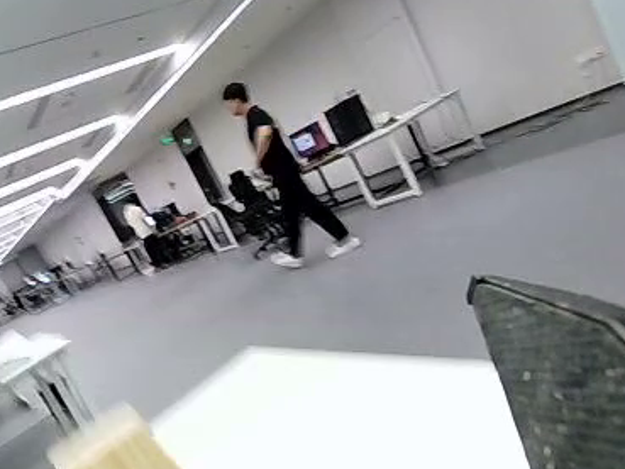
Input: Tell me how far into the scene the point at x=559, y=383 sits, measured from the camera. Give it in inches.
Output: 3.1
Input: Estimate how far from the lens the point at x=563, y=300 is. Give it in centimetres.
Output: 8.0
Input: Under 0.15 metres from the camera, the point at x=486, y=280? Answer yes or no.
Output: Yes.
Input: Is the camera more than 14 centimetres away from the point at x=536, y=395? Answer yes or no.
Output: No.
